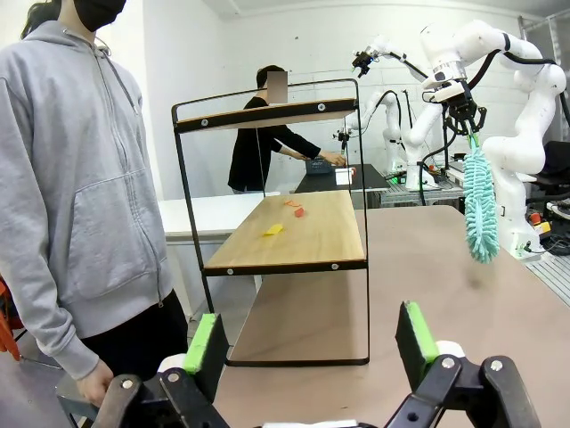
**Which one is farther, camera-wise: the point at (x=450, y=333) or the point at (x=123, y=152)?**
point at (x=123, y=152)

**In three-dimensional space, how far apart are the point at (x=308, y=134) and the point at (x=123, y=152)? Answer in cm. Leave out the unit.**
322.0

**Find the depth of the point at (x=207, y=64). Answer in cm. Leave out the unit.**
282.4

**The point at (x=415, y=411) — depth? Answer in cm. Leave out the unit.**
7.1

